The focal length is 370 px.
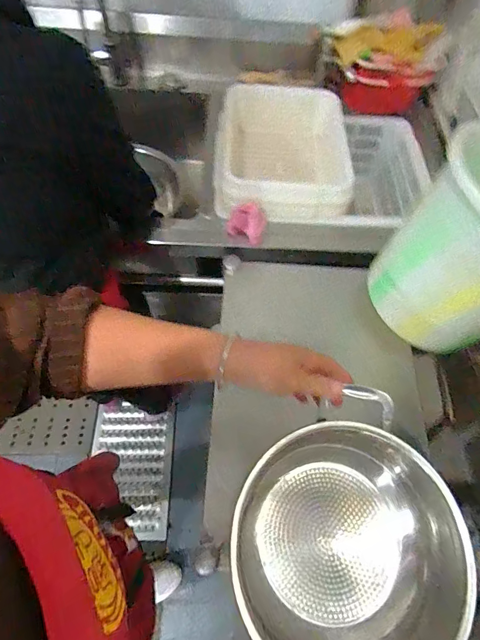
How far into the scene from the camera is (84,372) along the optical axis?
344 mm

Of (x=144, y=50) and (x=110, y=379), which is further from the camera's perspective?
(x=144, y=50)

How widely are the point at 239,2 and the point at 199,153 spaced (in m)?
0.421

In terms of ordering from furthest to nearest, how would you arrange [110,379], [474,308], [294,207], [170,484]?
[170,484] > [294,207] > [474,308] > [110,379]

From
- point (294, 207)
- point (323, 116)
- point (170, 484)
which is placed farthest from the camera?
point (170, 484)

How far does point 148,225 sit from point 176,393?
744 mm

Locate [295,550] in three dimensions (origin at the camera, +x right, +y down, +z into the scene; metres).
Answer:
(0.070, 0.289, 0.460)

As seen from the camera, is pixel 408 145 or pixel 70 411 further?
pixel 70 411

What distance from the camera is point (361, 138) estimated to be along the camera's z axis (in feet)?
3.469

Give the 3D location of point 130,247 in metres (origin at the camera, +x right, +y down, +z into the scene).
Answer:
(-0.263, -0.175, 0.882)

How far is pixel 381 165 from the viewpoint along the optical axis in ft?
3.618

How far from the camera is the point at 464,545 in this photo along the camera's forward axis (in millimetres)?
395

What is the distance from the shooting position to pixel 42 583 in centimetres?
25.4

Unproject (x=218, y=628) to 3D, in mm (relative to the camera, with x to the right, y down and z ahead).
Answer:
(-63, 920, 1094)

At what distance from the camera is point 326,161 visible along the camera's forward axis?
102.8 centimetres

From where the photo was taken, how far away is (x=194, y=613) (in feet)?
3.623

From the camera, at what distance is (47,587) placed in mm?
256

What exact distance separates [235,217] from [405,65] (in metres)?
0.657

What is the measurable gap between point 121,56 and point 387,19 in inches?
29.15

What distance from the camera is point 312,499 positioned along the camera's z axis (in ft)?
1.566

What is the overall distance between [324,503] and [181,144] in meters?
1.051

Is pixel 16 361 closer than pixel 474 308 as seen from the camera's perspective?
Yes

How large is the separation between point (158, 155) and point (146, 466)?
41.22 inches
